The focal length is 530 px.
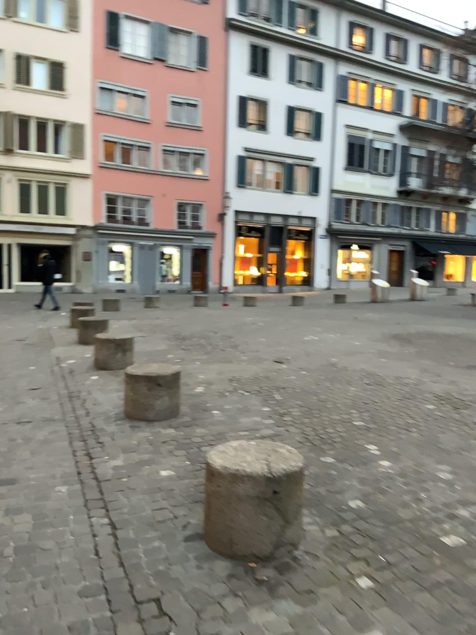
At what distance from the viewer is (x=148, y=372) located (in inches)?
176

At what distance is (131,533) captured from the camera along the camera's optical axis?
2576 millimetres

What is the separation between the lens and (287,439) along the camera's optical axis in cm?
399

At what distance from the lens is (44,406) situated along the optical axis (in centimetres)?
443

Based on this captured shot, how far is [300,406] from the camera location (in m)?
4.69

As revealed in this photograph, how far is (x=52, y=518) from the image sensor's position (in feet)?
8.81

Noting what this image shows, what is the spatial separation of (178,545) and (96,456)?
49.1 inches

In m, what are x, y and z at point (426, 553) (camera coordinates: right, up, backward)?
(0.88, -1.13, -2.47)

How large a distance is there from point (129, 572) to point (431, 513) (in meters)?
1.62

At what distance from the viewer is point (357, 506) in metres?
2.91

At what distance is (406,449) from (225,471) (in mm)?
1884

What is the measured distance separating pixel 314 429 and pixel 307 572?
6.36 ft

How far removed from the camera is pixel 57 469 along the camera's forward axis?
3.28 m

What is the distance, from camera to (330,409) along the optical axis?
4664 mm

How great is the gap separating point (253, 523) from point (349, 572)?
463mm

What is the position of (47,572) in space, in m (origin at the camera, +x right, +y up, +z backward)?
(-0.80, -1.11, -2.23)

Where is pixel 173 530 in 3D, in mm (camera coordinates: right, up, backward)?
(-312, -1084, -2607)
